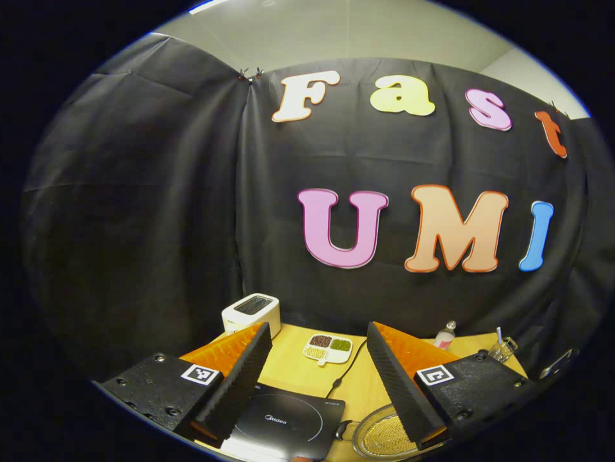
Can you tell if pixel (159, 258) is more than 40 in away from the camera?

no

how far away is pixel (459, 269) from the camera in this shot
Round it.

20 in

which is deeper pixel (253, 287) or pixel (399, 88)

pixel (253, 287)

depth from camera for pixel (193, 221)
Round it.

23 in

What distance is pixel (209, 367) from the camera at? Round it.

3 in

Can you tell how far pixel (418, 271) is from the camera? Round it.

22 in

how far pixel (253, 287) from pixel (159, 258)
Round it.

17 in

